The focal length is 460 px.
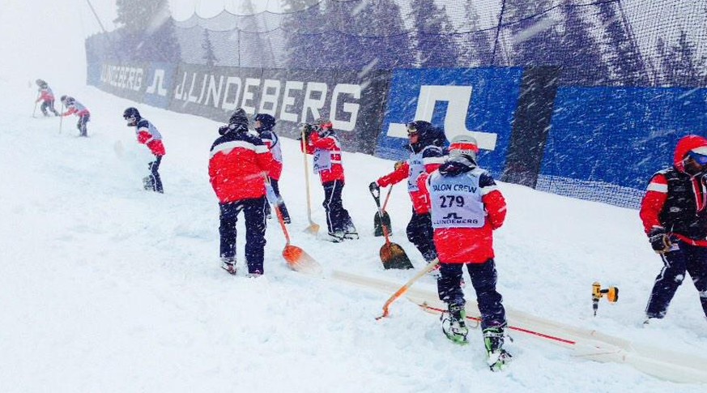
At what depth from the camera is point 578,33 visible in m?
8.82

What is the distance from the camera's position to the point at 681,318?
468 centimetres

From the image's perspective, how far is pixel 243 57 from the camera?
17.6 m

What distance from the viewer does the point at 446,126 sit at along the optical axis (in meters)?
10.3

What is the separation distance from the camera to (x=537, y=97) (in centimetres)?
896

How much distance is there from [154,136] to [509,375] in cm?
745

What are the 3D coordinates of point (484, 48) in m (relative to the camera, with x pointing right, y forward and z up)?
(2.93, 10.28, 3.31)

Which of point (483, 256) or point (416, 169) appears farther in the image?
point (416, 169)

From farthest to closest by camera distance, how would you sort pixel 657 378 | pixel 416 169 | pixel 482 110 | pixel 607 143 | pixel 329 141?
1. pixel 482 110
2. pixel 607 143
3. pixel 329 141
4. pixel 416 169
5. pixel 657 378

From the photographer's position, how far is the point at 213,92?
61.3ft

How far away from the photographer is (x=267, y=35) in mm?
16438

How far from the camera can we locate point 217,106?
18.4 metres

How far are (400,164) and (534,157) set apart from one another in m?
4.31

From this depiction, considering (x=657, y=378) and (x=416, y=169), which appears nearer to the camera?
(x=657, y=378)

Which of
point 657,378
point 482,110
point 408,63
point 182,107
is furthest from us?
point 182,107

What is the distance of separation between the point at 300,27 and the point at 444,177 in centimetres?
1287

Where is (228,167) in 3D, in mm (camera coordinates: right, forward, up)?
(-1322, 4883, 309)

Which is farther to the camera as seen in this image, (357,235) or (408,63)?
(408,63)

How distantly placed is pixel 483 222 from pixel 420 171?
6.65 ft

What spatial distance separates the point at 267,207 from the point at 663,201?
5.28 metres

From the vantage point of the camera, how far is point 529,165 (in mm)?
8992

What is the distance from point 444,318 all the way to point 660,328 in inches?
88.4

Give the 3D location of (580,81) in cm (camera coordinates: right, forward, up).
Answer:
(426, 866, 216)
